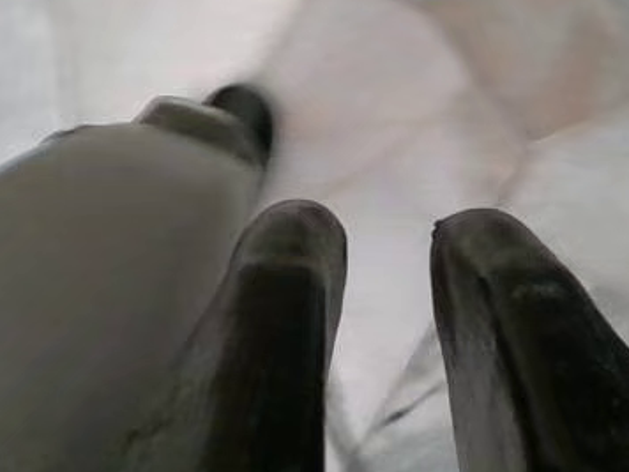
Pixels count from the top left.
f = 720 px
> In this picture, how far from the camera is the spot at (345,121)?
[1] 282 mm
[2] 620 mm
[2] 620 mm
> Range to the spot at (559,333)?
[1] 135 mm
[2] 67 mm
[2] 67 mm
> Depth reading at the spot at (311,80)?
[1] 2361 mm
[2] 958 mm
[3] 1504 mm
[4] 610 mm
[4] 610 mm
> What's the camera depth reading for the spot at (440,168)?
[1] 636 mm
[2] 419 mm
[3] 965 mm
[1] 636 mm
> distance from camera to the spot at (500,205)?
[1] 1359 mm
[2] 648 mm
[2] 648 mm
